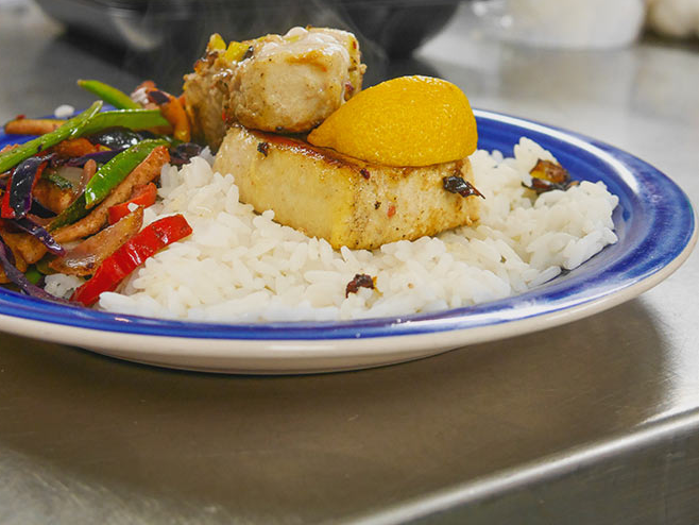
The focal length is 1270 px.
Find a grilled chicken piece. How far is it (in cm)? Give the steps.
Position in the image: (342, 191)
Edges: (215, 164), (476, 219)
Size in pixels = sqrt((476 - 215)^2 + (219 - 164)^2) = 267 px
Real size ≈ 8.2 cm
Depth = focal length * real size / size in pixels = 1270 * 8.2 / 267 = 39.0 cm
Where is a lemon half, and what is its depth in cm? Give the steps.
Position in the image: (402, 124)
Edges: (310, 133), (474, 118)
Size in pixels = sqrt((474 - 310)^2 + (133 - 118)^2) = 165 px
Real size ≈ 5.0 cm
Depth = focal length * real size / size in pixels = 1270 * 5.0 / 165 = 38.5 cm
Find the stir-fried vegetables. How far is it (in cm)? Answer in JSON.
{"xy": [66, 196], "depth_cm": 41.3}
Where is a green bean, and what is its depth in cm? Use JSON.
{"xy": [33, 146], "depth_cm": 41.8}
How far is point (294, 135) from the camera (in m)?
0.404
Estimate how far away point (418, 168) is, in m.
0.391
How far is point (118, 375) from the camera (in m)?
0.346
